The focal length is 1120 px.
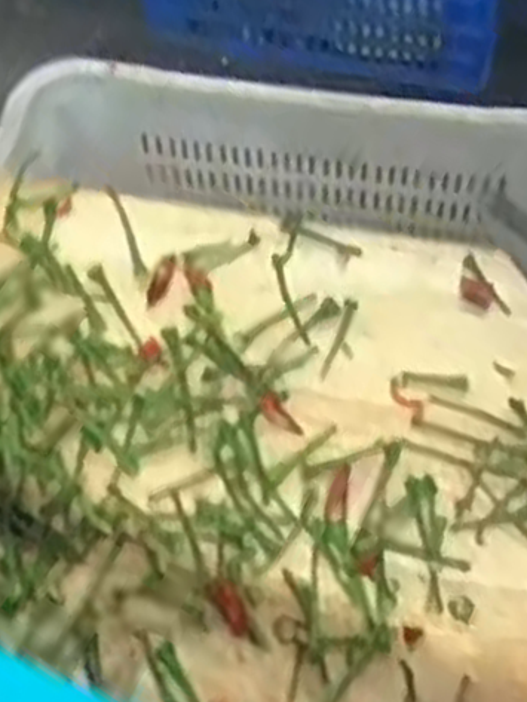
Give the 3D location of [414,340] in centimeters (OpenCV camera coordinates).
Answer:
(5.9, -0.5, 44.7)

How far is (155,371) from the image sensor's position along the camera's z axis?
1.467 ft

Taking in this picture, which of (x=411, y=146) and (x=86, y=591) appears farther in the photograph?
(x=411, y=146)

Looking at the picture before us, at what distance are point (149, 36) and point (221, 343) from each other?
3.941 feet

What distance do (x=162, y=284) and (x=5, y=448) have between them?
0.293 feet

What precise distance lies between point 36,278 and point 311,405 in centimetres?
12.7

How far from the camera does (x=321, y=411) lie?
1.438 feet

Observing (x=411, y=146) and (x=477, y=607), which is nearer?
(x=477, y=607)

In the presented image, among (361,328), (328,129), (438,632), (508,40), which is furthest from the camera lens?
(508,40)

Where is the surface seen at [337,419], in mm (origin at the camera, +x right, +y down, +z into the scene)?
(28, 25, 438)

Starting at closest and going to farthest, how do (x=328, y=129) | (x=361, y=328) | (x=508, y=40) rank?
(x=361, y=328) < (x=328, y=129) < (x=508, y=40)

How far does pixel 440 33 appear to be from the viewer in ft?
4.488

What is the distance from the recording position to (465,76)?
144.4 centimetres

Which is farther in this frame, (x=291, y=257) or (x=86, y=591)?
(x=291, y=257)

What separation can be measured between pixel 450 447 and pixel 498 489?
23mm

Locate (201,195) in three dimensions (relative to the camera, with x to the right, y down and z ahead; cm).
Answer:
(-6.8, -16.9, 121.3)

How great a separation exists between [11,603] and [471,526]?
164 mm

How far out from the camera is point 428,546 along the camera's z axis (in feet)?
1.359

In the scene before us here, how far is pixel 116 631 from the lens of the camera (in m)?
0.408

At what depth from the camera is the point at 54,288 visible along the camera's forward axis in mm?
465

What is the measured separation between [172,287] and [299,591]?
132mm

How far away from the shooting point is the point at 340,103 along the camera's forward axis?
41.70 inches

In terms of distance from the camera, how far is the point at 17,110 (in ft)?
3.673
